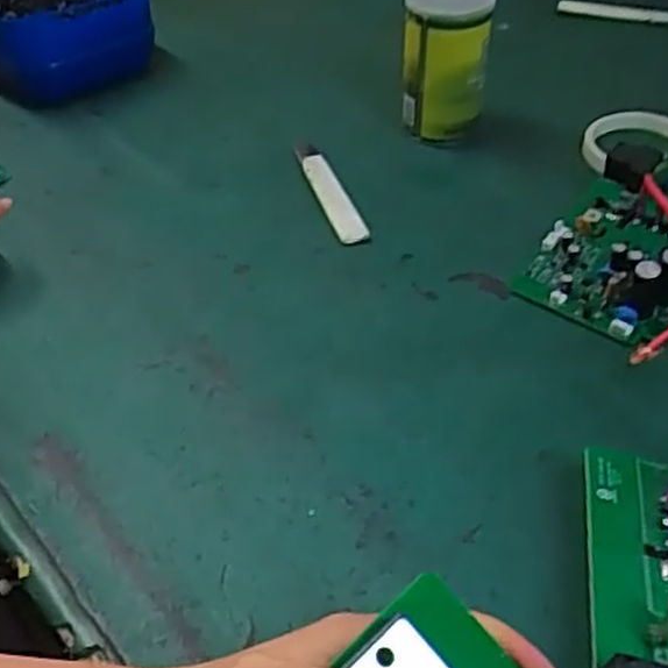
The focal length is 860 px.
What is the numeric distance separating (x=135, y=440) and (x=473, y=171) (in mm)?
351

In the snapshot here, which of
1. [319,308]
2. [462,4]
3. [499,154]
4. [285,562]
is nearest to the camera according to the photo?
[285,562]

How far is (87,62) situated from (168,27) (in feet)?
0.632

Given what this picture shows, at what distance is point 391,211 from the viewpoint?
640 mm

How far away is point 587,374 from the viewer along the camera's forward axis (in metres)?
0.519

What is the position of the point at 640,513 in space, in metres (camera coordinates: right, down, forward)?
(0.142, 0.083, 0.410)

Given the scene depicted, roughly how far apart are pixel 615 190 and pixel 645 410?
17.2cm

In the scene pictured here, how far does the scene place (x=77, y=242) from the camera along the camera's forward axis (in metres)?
0.616

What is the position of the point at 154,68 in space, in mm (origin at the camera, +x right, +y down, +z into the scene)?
(-174, -258, 822)

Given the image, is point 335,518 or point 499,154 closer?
point 335,518

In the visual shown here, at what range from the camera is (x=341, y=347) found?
20.83 inches

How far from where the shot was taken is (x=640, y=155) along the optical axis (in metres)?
0.592

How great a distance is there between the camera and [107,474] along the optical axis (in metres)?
0.465

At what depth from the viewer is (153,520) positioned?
441 mm

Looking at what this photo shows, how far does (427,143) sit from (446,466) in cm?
32.5

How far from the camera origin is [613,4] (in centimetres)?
87.8

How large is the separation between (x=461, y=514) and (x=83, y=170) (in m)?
0.426

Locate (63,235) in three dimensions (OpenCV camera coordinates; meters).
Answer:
(-0.199, -0.072, 0.624)

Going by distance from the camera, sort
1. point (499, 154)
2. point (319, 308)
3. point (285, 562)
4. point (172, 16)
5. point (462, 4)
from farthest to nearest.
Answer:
point (172, 16)
point (499, 154)
point (462, 4)
point (319, 308)
point (285, 562)

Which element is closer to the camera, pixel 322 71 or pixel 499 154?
pixel 499 154

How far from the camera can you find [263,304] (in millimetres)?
563

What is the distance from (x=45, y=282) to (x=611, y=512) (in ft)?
1.291
